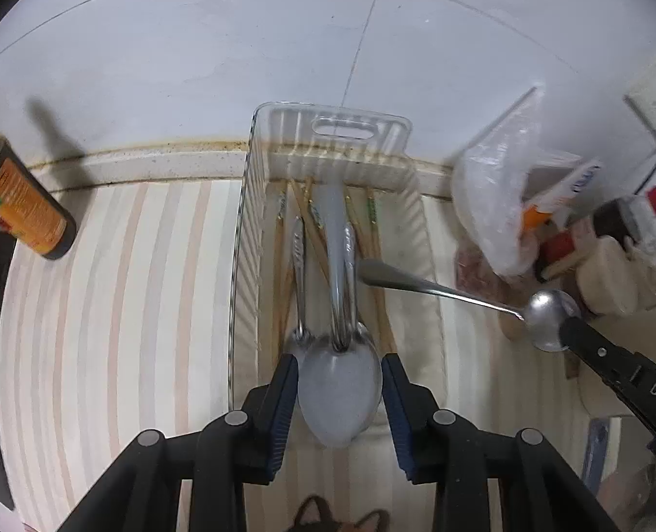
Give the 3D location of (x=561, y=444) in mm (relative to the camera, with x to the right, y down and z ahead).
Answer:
(330, 247, 262)

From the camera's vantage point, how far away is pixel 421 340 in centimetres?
28.6

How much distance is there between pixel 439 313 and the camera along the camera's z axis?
29.3 centimetres

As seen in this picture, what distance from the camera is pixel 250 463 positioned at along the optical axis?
0.203 ft

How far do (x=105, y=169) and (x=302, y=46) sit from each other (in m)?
0.266

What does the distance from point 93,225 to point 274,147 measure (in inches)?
9.20

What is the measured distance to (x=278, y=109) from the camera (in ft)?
0.806

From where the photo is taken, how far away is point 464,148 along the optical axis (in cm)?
28.1

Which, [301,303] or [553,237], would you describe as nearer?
[301,303]

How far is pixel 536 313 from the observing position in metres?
0.163

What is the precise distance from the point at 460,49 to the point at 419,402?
24.4 centimetres

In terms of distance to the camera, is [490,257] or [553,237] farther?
[553,237]

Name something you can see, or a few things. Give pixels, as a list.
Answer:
- clear plastic tray (257, 159)
- orange label (20, 202)
- cream pot (606, 274)
- clear plastic bag (500, 182)

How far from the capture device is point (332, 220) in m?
0.126

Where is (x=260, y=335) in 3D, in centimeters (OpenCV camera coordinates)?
(-6.2, 6.3, 26.2)

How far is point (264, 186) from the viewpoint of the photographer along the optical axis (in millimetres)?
304

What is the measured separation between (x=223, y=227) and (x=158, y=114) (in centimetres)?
14.1

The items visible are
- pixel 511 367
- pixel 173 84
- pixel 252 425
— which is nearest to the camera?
pixel 252 425
